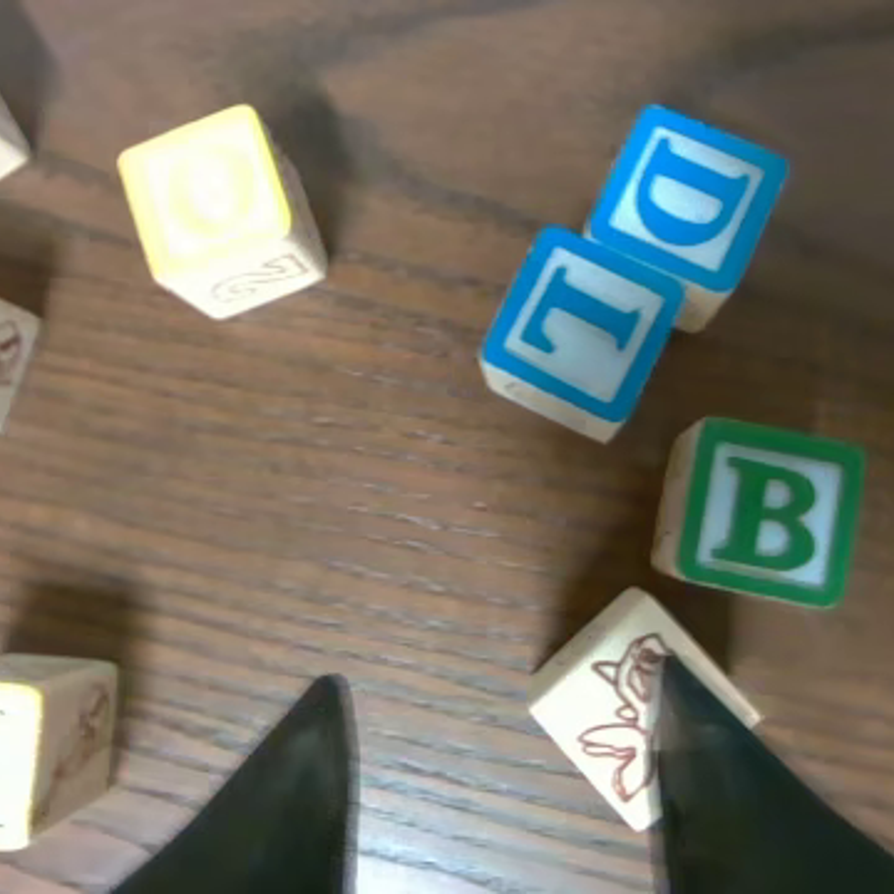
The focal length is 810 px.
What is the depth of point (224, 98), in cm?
19.5
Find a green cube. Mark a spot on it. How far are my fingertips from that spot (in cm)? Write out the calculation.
Where the fingertips would meet: pixel (477, 739), depth ≈ 9.5 cm
Green cube: pixel (761, 483), depth ≈ 14.5 cm
Forward = object depth − fingertip depth = 14.5 − 9.5 = 5.0 cm
Right of the fingertips ≈ 5.1 cm
Down from the fingertips ≈ -2.8 cm
Distance = √(forward² + right² + down²) = √(5.0² + 5.1² + (-2.8)²) = 7.7 cm
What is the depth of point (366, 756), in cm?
17.4
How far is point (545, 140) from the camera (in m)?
0.188
